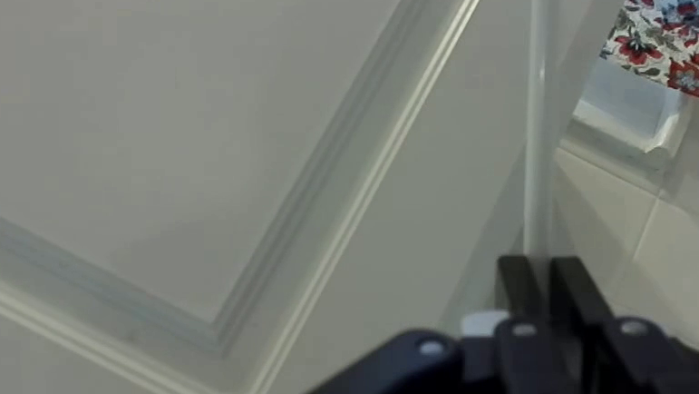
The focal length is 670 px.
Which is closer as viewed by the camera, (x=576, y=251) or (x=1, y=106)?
(x=1, y=106)

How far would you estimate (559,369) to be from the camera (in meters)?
0.105

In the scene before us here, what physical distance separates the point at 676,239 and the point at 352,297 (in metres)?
0.450

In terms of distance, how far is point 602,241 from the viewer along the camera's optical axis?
0.592 metres

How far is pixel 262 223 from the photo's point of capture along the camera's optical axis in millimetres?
271

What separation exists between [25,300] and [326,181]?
0.120 metres

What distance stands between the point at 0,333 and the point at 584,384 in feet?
0.711

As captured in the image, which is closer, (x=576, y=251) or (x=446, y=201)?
(x=446, y=201)

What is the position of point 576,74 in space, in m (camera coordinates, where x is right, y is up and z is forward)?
(0.102, 0.055, 0.293)

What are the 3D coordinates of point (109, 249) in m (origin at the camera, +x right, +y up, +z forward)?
(-0.091, -0.020, 0.267)

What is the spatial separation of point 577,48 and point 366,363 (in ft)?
0.748

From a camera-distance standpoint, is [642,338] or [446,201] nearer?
[642,338]

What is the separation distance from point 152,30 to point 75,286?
0.110 metres

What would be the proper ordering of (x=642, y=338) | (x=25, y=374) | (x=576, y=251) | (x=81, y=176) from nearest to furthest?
(x=642, y=338)
(x=25, y=374)
(x=81, y=176)
(x=576, y=251)

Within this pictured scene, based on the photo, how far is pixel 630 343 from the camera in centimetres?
11.7

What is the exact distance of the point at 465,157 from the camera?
0.278m

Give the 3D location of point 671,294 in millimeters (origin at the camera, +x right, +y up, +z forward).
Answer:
(294, -89, 578)

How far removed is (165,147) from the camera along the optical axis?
0.280 metres

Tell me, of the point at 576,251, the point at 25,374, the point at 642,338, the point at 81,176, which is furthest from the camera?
the point at 576,251

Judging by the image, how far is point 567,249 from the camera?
59.1 cm

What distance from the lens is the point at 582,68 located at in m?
0.296

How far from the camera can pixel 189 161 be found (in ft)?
0.912

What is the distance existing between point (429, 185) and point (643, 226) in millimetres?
403
